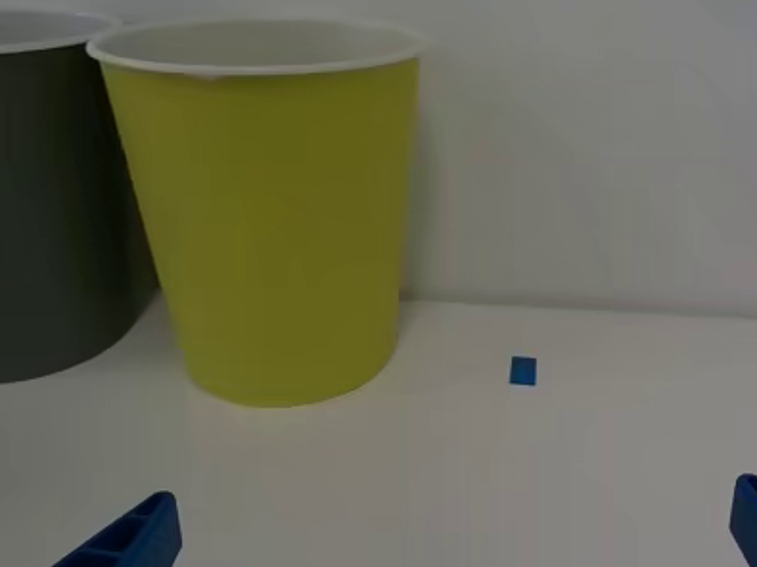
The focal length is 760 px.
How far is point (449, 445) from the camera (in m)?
0.468
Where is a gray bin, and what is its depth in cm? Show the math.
Position in the image: (75, 259)
Endpoints: (77, 16), (77, 362)
Size in pixels = 362 - 16 = 346 px
Real size: about 26.0 cm
Distance = focal length * real size / size in pixels = 760 * 26.0 / 346 = 57.1 cm
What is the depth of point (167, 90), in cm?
40.2
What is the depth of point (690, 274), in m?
0.603
